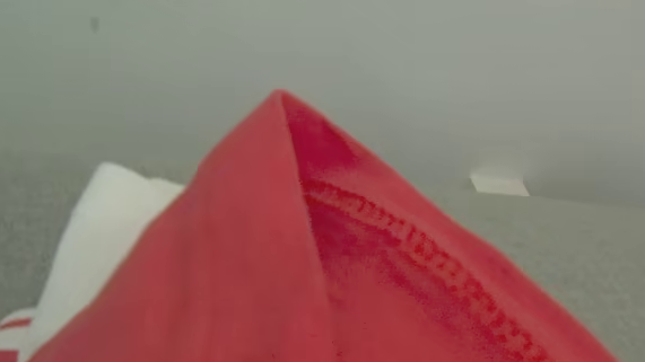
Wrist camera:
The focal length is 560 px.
### Taking 300 millimetres as the threshold, is pixel (557, 62) beyond it from the camera? Return a boolean.
True

### Which sits in front relative to the camera, pixel (634, 37) or pixel (519, 137)? Reply in plain English.
Going with pixel (634, 37).

### How far off is pixel (38, 33) from whoever took this picture? Reply in plain English.
I'd say 391 millimetres.

### How far into the scene is pixel (306, 85), counting from the camera? Reply in plain English.
The camera is 480 millimetres from pixel (306, 85).

### Give me the range from the camera to pixel (62, 15). Reply in plain English.
It's roughly 385 millimetres from the lens.

### need distance pixel (519, 137) to pixel (306, 85)
Reply in plain English.
Just about 235 millimetres.

